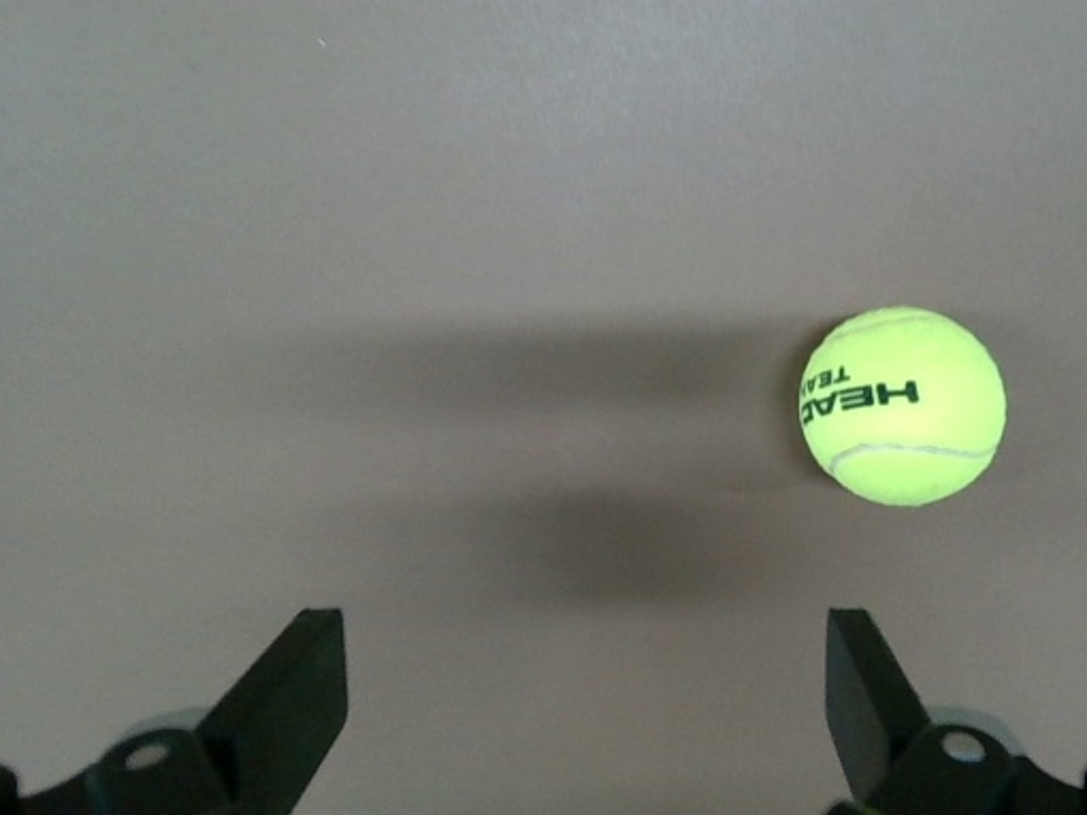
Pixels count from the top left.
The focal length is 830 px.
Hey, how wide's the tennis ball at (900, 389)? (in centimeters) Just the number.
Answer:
6.3
